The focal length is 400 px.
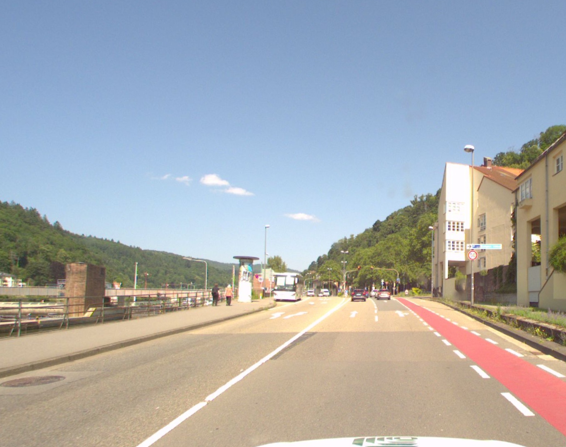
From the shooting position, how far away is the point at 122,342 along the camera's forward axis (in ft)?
39.9

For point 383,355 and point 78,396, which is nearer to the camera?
point 78,396

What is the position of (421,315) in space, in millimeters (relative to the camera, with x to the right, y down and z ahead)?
(7139, 4655, 19466)

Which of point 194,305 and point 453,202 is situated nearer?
point 194,305

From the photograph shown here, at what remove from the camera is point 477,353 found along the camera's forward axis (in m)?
8.00

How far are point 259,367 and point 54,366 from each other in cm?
455

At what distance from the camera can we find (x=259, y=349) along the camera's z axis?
10.4m

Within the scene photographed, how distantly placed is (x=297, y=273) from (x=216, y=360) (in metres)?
45.2

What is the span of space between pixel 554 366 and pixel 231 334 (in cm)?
1087

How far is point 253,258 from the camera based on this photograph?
40090 mm

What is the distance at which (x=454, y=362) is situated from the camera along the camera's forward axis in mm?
7214

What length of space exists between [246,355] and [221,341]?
3.30 meters

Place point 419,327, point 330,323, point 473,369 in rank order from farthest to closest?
point 330,323 > point 419,327 > point 473,369

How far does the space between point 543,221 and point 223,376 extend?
22547mm

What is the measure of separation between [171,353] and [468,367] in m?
7.10

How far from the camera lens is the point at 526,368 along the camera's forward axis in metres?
6.18

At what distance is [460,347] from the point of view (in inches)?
354

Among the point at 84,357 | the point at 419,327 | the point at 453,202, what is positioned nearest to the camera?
the point at 84,357

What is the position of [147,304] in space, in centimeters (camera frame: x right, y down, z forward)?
(-616, 391, 2079)

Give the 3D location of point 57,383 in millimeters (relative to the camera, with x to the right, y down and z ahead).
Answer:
(-3743, 2756, 7670)

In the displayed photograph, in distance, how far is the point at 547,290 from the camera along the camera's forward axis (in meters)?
19.0

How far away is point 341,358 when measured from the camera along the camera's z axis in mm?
8289
